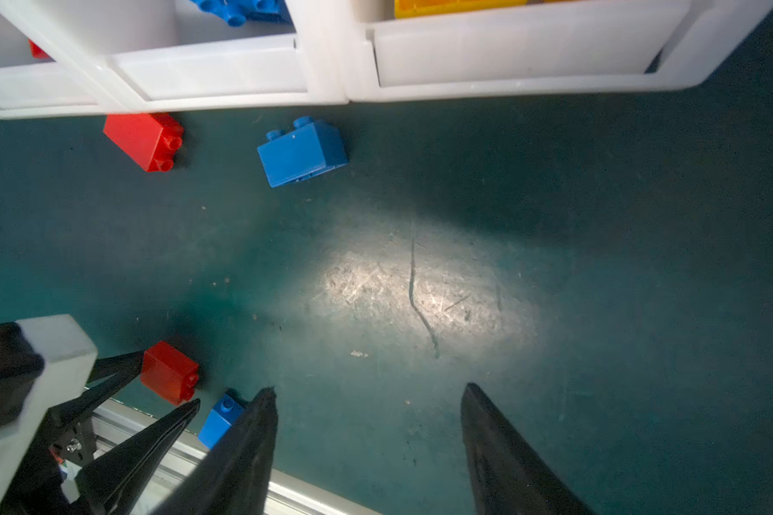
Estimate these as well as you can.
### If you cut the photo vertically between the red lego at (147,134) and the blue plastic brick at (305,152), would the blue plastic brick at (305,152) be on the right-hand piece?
yes

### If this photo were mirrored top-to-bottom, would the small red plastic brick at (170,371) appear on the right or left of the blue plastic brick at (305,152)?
left

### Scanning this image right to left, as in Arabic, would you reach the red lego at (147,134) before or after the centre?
after

